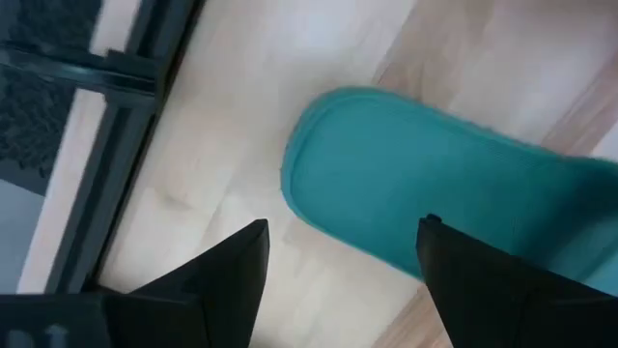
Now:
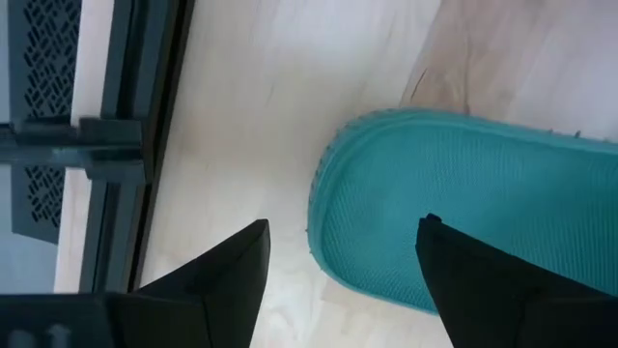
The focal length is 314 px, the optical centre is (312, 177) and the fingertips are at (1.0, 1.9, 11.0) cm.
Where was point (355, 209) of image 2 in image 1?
[321, 160]
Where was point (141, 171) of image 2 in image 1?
[151, 102]
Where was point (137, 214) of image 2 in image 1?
[138, 142]
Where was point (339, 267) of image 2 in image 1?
[301, 204]
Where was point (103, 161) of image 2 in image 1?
[122, 88]
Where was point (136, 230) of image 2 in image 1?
[134, 158]
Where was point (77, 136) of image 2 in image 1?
[102, 64]
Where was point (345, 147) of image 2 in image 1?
[319, 109]
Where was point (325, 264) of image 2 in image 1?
[291, 200]
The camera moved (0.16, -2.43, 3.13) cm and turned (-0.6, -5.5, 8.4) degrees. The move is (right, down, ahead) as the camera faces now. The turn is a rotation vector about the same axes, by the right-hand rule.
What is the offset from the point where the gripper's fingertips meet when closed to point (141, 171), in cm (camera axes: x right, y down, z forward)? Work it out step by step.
In image 1: (151, 102)
Lens distortion: small
Corrected for the turn = (151, 102) rotated by (0.6, 5.5, -8.4) degrees = (178, 123)
Disparity in y = 123 - 171 = -48 px
Pixels from centre = 123 - 177 = -54 px
Depth = (focal length * move down - pixels from centre * move ahead) / disparity = (314 * (-2.43) - (-54) * 3.13) / (-48) = (-763.02 - (-169.02)) / (-48) = -594 / (-48) = 12.4 cm
Right of the camera = (x - centre x) * depth / focal length = (141 - 312) * 12.4 / 314 = -6.8 cm
Down from the camera = (y - centre y) * depth / focal length = (171 - 177) * 12.4 / 314 = -0.2 cm
From the fingertips = (right, down, depth) - fingertips = (-6.8, -0.2, 12.4) - (1.0, 1.9, 11.0) = (-7.8, -2.1, 1.4) cm
If I closed now, would that point be between the fingertips? no
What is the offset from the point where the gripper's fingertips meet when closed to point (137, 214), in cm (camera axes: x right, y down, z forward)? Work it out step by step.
In image 1: (138, 142)
Lens distortion: small
Corrected for the turn = (138, 142) rotated by (0.6, 5.5, -8.4) degrees = (172, 163)
Disparity in y = 163 - 214 = -51 px
Pixels from centre = 163 - 177 = -14 px
Depth = (focal length * move down - pixels from centre * move ahead) / disparity = (314 * (-2.43) - (-14) * 3.13) / (-51) = (-763.02 - (-43.82)) / (-51) = -719.2 / (-51) = 14.1 cm
Right of the camera = (x - centre x) * depth / focal length = (137 - 312) * 14.1 / 314 = -7.9 cm
Down from the camera = (y - centre y) * depth / focal length = (214 - 177) * 14.1 / 314 = 1.7 cm
From the fingertips = (right, down, depth) - fingertips = (-7.9, 1.7, 14.1) - (1.0, 1.9, 11.0) = (-8.9, -0.2, 3.1) cm
If I closed now, would that point be between the fingertips? no
